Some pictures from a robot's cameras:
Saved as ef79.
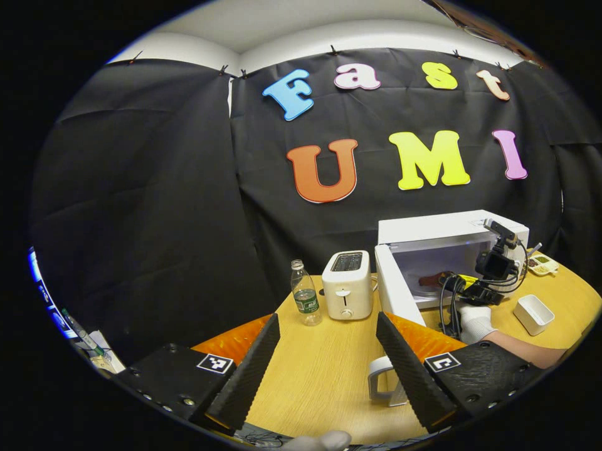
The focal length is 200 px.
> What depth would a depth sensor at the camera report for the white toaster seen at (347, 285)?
44.8 cm
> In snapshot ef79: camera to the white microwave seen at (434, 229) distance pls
42.4 cm
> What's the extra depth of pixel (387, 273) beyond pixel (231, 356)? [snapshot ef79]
19.9 cm
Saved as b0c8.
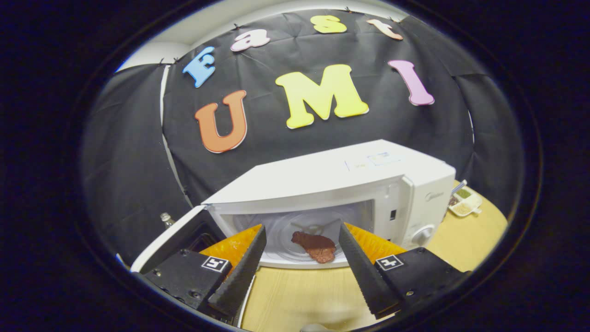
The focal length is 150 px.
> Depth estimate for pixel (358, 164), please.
26.7 cm
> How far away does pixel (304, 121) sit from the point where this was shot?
60.8 cm
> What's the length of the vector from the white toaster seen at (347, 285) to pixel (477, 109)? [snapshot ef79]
108.6 cm
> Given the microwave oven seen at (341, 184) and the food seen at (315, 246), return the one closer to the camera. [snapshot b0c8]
the microwave oven
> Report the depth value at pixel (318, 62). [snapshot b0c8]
51.1 cm
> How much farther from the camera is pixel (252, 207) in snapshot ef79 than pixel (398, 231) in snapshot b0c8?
70.0 cm
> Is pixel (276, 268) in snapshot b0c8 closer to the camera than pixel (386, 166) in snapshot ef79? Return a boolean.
true
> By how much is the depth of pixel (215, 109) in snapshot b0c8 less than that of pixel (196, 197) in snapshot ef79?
10.5 cm
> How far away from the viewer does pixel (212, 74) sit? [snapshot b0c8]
54.1 cm
